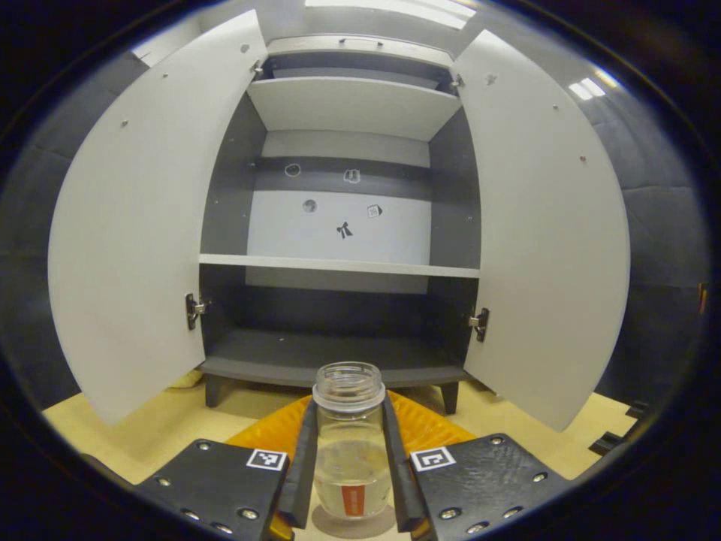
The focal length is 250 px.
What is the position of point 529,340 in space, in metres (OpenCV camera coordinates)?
(0.226, 0.102, 0.247)

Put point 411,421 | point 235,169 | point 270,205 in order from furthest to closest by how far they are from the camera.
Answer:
point 270,205, point 235,169, point 411,421

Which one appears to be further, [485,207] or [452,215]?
[452,215]

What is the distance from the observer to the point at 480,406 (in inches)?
16.31

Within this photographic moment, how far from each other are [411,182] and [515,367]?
0.588 m

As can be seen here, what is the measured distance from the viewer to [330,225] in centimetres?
61.9

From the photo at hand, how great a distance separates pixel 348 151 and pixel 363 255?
34.5 cm

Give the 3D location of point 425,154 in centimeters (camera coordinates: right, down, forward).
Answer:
(20.5, -40.7, 64.5)

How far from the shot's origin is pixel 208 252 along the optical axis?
0.371 meters

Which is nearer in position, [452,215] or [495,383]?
[495,383]

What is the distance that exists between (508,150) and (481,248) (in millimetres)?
203

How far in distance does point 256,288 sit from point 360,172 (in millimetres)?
454

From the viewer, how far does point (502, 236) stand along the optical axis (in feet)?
1.072

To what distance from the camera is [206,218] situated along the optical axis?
34.7 cm

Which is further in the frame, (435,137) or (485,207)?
(435,137)

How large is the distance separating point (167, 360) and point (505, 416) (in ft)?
2.107

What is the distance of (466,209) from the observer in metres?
0.455

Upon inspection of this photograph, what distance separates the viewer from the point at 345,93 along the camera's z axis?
42.3 centimetres

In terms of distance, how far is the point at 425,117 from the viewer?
1.661 feet

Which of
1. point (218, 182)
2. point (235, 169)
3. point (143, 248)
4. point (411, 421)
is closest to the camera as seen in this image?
point (411, 421)

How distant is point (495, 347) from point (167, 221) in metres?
0.519

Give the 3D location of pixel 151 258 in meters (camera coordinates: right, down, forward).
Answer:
(-0.256, -0.019, 0.211)

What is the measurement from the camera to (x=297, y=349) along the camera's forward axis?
0.459 m
